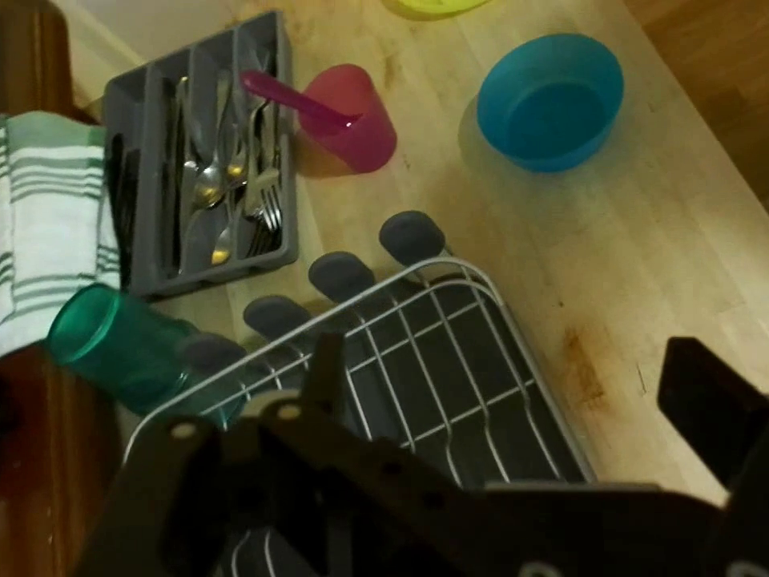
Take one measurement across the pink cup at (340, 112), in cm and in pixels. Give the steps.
True size ≈ 10.2 cm
Endpoints: (321, 73), (370, 172)
Size in pixels = √((370 − 321)² + (172 − 73)²) = 110 px
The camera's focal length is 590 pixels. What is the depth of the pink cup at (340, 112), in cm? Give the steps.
Distance = focal length × true size ÷ size in pixels = 590 × 10.2 ÷ 110 = 54.7 cm
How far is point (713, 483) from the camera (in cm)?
40.2
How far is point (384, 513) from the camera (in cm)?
8.3
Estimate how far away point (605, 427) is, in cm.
43.9
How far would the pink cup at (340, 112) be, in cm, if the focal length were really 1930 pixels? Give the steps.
Distance = focal length × true size ÷ size in pixels = 1930 × 10.2 ÷ 110 = 179.0 cm
